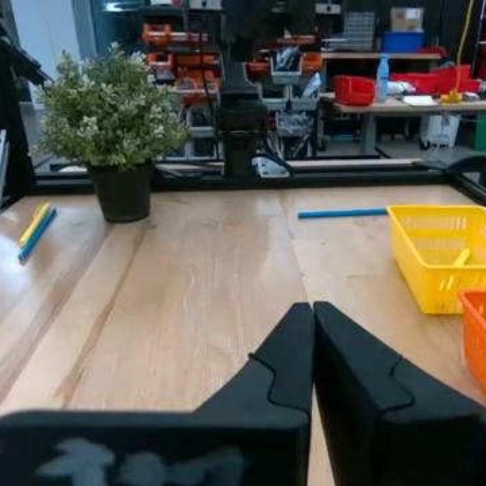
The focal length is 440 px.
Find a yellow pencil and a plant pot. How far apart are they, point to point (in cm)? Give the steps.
Yellow pencil: at (42, 211), depth ≈ 62.7 cm
Plant pot: at (123, 188), depth ≈ 57.5 cm
Offset across the image ≈ 13.8 cm
Depth offset = 62.7 - 57.5 = 5.2 cm
Total distance = sqrt(offset across the image^2 + depth offset^2) = sqrt(13.8^2 + 5.2^2) = 14.7 cm
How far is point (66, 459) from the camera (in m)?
0.035
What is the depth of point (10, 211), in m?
0.662
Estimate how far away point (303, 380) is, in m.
0.066
